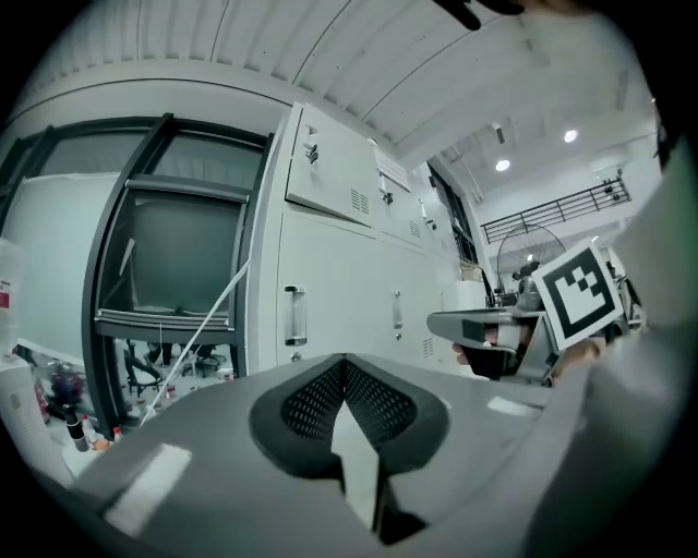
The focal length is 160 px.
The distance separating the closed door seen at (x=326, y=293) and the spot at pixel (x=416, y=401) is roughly twenty-nine centimetres.
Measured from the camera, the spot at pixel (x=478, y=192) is four hundred fifty-three centimetres away.
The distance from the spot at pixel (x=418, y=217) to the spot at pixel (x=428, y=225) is eight centimetres.
